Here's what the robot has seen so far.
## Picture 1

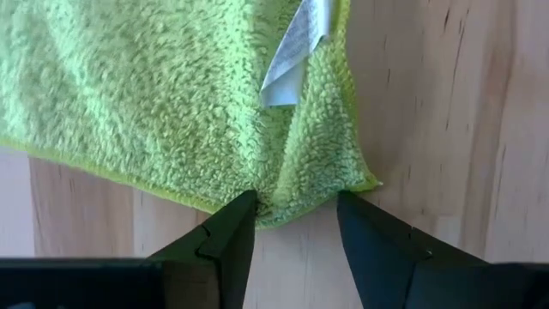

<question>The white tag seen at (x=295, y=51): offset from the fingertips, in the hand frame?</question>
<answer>0.4 cm to the left, 5.7 cm up, 0.3 cm forward</answer>
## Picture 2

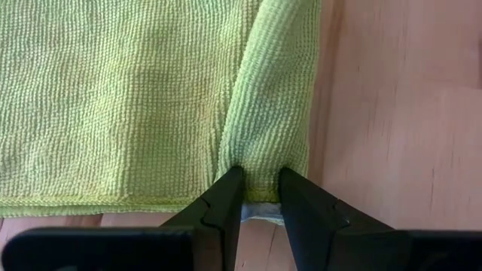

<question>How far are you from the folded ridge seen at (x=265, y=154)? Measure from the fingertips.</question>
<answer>1.7 cm</answer>
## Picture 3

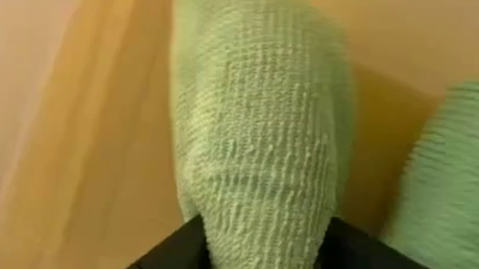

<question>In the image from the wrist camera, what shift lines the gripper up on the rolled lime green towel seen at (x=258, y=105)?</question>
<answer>0.5 cm to the left, 3.9 cm up</answer>
